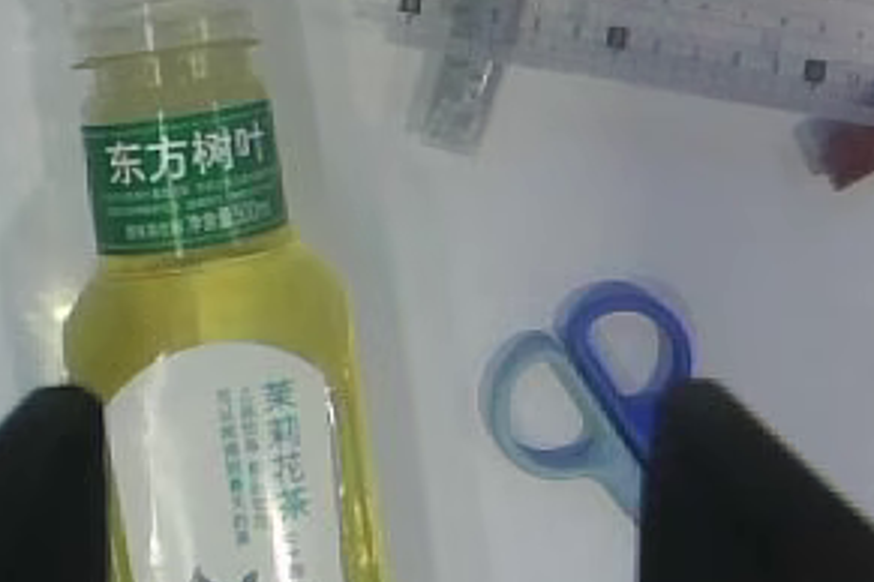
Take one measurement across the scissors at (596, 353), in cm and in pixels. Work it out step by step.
Physical size ≈ 5.0 cm
Edges: (550, 477), (623, 283)
Size in pixels = √((623 − 550)² + (477 − 283)²) = 207 px
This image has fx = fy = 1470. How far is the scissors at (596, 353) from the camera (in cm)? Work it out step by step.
Distance = focal length × physical size ÷ size in pixels = 1470 × 5.0 ÷ 207 = 35.5 cm
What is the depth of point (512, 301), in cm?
36.0
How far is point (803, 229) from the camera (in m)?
0.371
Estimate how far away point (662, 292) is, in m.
0.365
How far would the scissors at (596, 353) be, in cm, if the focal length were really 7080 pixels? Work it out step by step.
Distance = focal length × physical size ÷ size in pixels = 7080 × 5.0 ÷ 207 = 171.0 cm
